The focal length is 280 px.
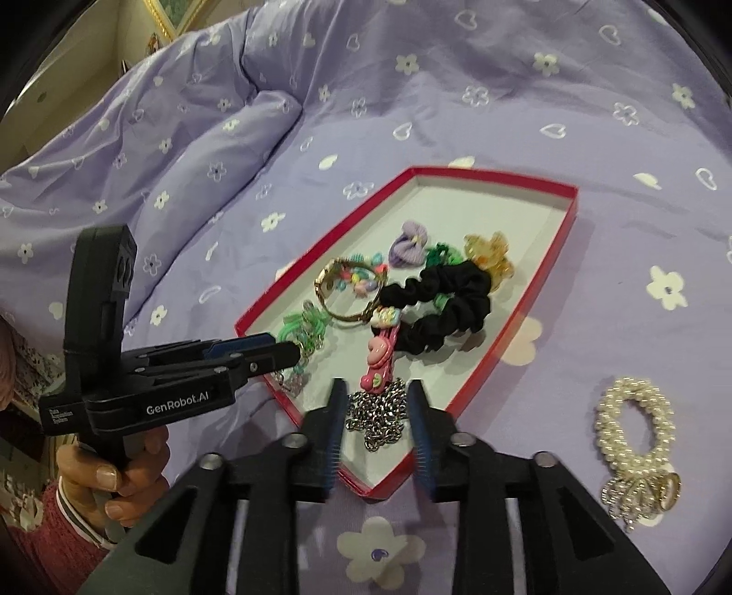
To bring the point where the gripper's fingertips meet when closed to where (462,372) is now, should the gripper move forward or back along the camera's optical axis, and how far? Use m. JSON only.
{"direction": "forward", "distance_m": 0.037}

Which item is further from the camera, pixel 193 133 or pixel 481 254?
pixel 193 133

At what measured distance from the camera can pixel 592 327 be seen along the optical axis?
14.6 centimetres

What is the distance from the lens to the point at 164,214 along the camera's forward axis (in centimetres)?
45.2

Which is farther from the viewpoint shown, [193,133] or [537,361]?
[193,133]

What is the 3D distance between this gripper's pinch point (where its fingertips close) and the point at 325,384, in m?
0.08

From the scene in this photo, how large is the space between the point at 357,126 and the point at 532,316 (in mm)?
482

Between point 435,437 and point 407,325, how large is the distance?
4.23 inches

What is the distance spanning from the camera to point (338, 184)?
38.9 cm

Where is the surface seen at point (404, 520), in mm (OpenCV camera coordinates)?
(17, 108, 119)

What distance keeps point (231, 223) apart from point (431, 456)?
0.54m

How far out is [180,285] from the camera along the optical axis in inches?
16.33

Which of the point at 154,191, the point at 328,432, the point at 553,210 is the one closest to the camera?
the point at 328,432

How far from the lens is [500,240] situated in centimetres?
18.6

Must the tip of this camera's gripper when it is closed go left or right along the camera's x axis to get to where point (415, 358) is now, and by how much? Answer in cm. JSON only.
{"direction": "right", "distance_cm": 2.8}

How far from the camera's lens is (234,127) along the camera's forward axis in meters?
0.51

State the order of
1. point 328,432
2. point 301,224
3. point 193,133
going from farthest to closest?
point 193,133, point 301,224, point 328,432

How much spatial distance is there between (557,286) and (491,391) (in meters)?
0.10

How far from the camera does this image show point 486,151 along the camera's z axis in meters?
0.30

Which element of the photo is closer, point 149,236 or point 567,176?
point 567,176

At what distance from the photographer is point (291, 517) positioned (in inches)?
2.03

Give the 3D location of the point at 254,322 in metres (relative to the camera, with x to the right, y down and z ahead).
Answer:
(-0.120, 0.008, 0.269)

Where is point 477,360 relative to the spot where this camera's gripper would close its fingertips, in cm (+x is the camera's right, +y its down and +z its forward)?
(6.5, -0.7, 3.7)

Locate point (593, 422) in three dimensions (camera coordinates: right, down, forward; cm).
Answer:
(12.4, 6.0, 11.3)

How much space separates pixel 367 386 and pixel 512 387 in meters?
0.09

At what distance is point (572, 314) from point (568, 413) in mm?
70

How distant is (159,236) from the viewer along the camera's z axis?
1.485 ft
